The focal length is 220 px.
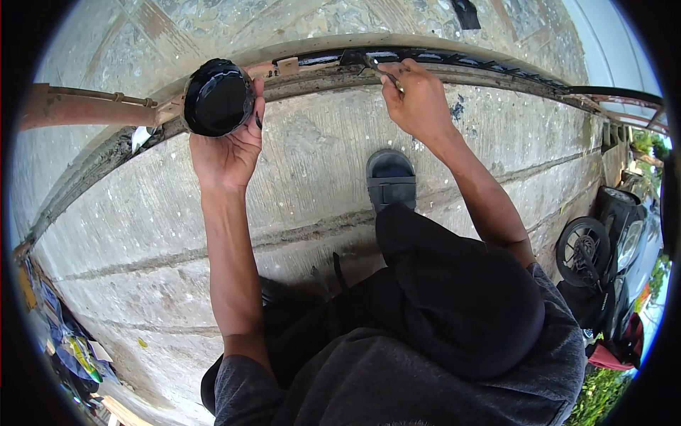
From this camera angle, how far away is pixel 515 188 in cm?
62.4

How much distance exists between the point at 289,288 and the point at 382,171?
390 mm

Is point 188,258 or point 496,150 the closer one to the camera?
point 188,258

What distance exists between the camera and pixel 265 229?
0.493 meters

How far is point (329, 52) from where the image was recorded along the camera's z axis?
1.110 feet

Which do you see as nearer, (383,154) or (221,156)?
(221,156)

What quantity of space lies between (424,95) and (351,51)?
180mm

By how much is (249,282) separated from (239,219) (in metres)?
0.089

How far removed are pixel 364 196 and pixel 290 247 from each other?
216 mm

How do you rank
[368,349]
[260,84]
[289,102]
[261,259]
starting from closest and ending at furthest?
[260,84] → [368,349] → [289,102] → [261,259]

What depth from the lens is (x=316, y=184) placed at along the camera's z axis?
476 millimetres

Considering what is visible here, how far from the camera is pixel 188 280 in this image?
50.4cm

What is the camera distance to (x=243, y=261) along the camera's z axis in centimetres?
25.2

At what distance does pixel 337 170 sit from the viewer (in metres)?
0.474

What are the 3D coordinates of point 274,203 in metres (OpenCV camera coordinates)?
(-0.155, -0.004, 0.473)

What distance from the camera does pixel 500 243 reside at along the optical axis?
24.9 centimetres

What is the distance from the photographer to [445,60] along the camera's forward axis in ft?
1.238

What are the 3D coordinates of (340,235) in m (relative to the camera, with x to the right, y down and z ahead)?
(-0.010, 0.075, 0.540)

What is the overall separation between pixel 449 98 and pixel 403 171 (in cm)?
23.5

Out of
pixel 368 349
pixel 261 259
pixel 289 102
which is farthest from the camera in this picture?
pixel 261 259

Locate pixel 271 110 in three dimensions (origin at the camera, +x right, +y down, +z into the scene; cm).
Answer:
(-14.5, -19.1, 39.2)

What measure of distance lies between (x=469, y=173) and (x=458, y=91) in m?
0.341
